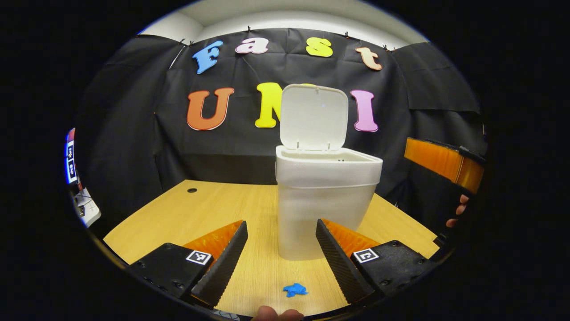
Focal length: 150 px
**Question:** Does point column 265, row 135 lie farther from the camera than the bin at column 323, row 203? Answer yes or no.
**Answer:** yes

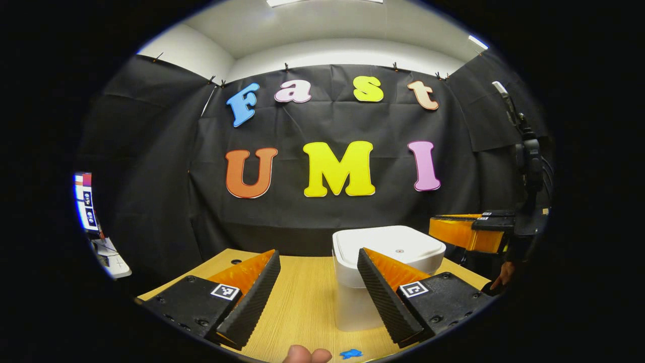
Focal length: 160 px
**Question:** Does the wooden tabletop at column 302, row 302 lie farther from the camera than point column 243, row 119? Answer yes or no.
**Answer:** no

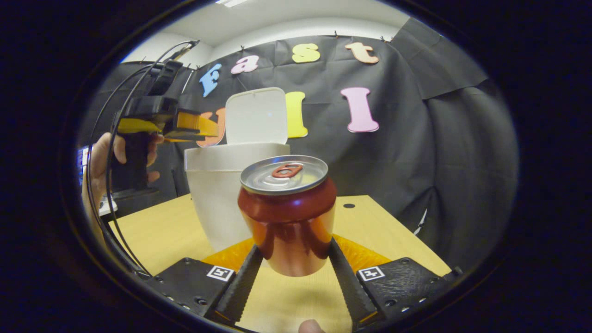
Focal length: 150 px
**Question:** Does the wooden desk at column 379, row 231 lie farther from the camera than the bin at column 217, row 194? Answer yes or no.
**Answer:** yes

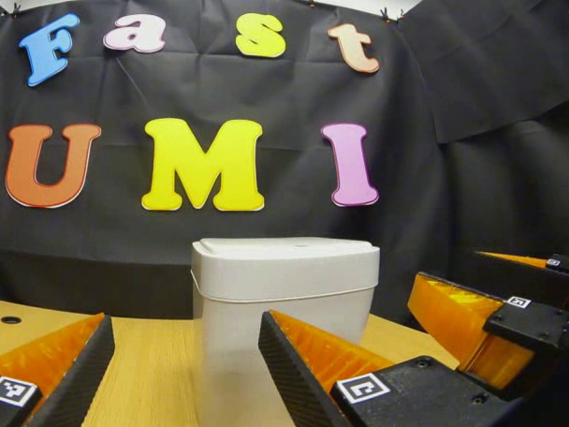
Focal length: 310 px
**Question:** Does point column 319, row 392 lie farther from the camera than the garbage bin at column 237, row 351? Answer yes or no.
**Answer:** no

